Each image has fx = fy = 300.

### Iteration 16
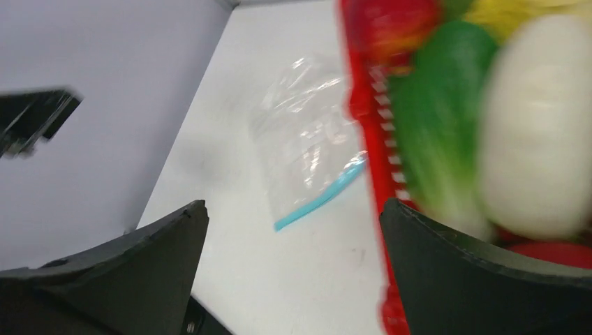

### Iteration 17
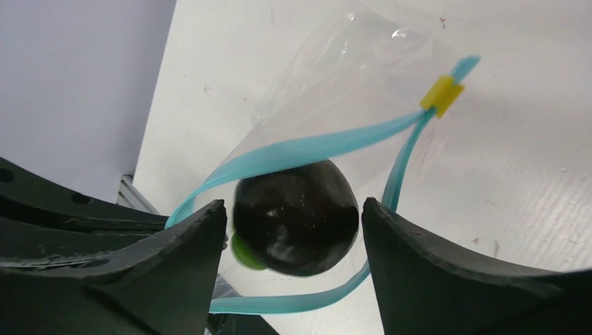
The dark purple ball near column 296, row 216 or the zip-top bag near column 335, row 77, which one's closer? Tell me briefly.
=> The dark purple ball is the nearer one.
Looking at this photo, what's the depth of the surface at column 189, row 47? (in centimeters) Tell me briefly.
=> Close to 53.2 cm.
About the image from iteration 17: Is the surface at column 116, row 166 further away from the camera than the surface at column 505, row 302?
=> Yes
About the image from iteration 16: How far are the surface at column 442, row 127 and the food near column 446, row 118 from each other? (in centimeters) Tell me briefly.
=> approx 0.7 cm
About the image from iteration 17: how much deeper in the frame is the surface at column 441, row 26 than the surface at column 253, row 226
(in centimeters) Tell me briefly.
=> Close to 14.6 cm.
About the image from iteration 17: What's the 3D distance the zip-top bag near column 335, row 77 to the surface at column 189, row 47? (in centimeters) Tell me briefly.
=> They're about 31.6 cm apart.
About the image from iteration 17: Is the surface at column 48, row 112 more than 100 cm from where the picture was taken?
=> No
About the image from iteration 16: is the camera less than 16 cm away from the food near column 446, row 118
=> No
